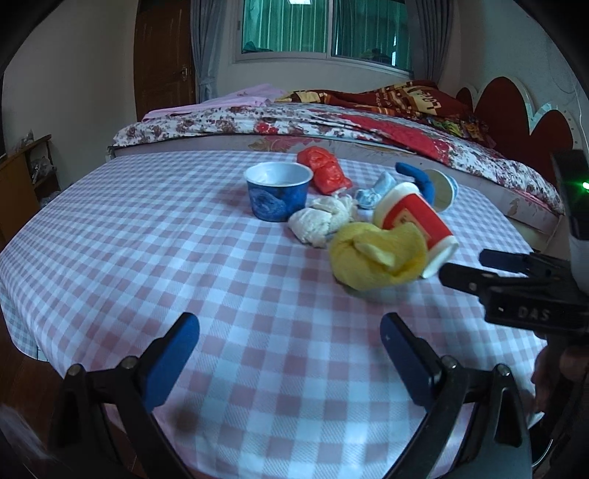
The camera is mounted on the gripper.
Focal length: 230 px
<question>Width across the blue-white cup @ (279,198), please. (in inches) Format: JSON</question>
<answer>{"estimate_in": 2.6}</answer>
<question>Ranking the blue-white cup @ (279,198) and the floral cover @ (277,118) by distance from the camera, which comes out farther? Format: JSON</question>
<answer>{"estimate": "floral cover"}</answer>
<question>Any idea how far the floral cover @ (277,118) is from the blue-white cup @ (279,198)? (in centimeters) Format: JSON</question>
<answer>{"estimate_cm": 39.5}</answer>
